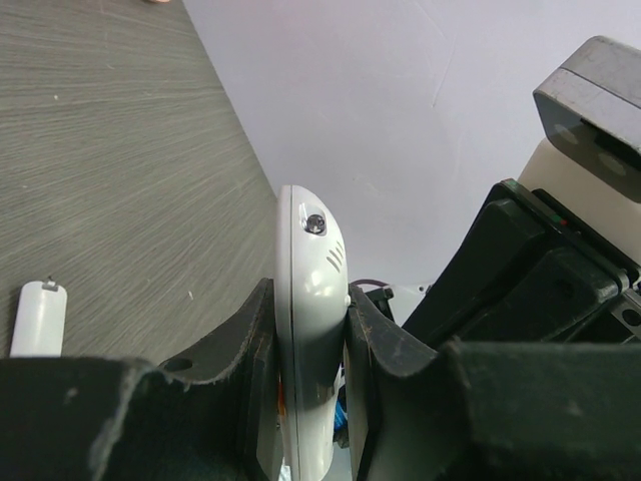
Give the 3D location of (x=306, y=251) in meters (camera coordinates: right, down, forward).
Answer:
(-0.004, 0.002, 0.108)

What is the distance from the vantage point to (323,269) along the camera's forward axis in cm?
10.8

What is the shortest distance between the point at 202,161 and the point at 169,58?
0.469 feet

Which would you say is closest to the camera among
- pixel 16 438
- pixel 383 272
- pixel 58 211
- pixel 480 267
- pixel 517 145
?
pixel 16 438

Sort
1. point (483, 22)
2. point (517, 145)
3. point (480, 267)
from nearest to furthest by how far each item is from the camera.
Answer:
point (480, 267) < point (483, 22) < point (517, 145)

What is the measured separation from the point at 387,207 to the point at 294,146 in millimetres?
200

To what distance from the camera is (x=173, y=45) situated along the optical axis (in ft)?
1.70

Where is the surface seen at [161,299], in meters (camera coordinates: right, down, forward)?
(-0.135, 0.048, 0.331)

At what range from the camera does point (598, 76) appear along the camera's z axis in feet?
0.36

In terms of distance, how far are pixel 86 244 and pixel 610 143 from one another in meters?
0.30

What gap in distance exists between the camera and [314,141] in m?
0.69

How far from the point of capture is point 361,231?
748mm

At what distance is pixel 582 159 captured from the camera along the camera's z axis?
137 mm

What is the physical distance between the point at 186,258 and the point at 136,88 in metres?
0.18

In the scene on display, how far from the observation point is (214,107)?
1.883 feet

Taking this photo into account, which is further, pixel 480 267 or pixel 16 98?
pixel 16 98

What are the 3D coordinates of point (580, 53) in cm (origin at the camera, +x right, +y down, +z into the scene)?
(7.7, -5.6, 11.6)

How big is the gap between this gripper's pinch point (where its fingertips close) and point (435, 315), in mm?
57

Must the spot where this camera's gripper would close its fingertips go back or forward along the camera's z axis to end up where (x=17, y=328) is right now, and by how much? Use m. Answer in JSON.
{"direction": "forward", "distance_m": 0.062}

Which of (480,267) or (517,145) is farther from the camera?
(517,145)

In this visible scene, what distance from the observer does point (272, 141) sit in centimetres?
69.2

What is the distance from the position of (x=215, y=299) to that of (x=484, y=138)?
0.52m

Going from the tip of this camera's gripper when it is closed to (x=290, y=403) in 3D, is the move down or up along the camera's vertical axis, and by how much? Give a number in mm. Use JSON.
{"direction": "down", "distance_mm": 29}

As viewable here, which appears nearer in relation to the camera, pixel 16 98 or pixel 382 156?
pixel 16 98

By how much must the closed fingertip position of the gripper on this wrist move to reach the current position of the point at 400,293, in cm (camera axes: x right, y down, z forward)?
(9.3, 3.9, 29.8)

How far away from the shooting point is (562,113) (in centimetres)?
11.9

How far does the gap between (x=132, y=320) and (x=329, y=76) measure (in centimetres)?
50.7
